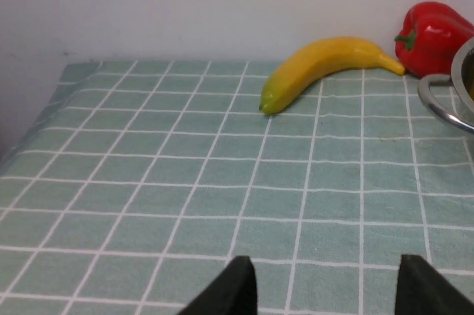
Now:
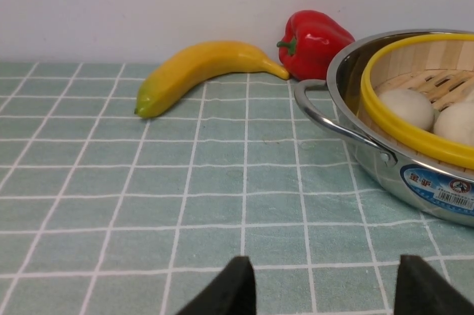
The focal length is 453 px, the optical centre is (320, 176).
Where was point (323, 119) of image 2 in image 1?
[449, 116]
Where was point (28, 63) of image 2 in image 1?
[166, 62]
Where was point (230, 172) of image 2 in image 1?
[348, 169]
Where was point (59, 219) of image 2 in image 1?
[195, 206]
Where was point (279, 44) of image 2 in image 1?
[396, 39]
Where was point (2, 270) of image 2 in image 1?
[150, 249]
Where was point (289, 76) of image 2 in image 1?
[405, 72]
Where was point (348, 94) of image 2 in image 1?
[473, 89]
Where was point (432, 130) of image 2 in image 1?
out of view
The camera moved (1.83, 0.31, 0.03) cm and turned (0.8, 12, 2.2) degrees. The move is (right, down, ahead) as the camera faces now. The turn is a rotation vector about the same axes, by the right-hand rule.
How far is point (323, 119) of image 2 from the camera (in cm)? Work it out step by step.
Same point in image 1: (449, 116)
Lens distortion: small
With the camera's turn undone = (449, 116) rotated by (-0.8, -12, -2.2) degrees = (349, 122)
Shift in x = 349 − 323 = 26 px
Pixels from centre = 349 − 320 = 29 px
Depth = (focal length × move right − pixels from centre × move ahead) / shift = (453 × 1.83 − 29 × 0.03) / 26 = (828.99 − 0.87) / 26 = 828.12 / 26 = 31.9 cm
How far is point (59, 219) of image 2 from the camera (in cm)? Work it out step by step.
Same point in image 1: (195, 206)
Lens distortion: small
With the camera's turn undone = (195, 206) rotated by (-0.8, -12, -2.2) degrees = (86, 222)
Shift in x = 86 − 59 = 27 px
Pixels from centre = 86 − 320 = -234 px
Depth = (focal length × move right − pixels from centre × move ahead) / shift = (453 × 1.83 − (-234) × 0.03) / 27 = (828.99 − (-7.02)) / 27 = 836.01 / 27 = 31.0 cm
